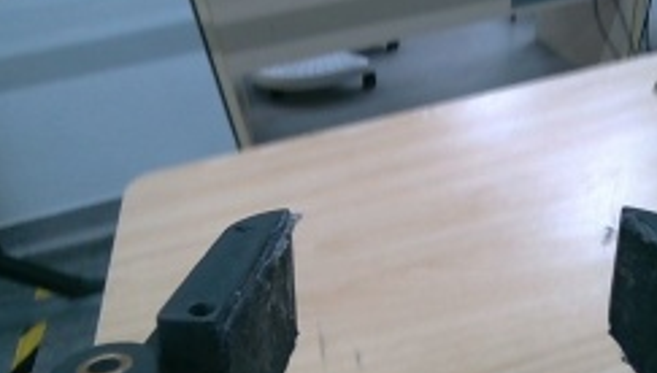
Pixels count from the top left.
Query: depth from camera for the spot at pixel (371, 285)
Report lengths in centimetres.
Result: 40.6
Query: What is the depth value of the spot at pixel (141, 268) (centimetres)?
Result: 47.1
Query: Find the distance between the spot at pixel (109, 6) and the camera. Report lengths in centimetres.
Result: 136.7
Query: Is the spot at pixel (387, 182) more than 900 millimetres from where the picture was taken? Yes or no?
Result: no
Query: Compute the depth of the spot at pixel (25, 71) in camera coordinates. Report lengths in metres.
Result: 1.409
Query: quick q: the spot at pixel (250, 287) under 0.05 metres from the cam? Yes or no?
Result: no
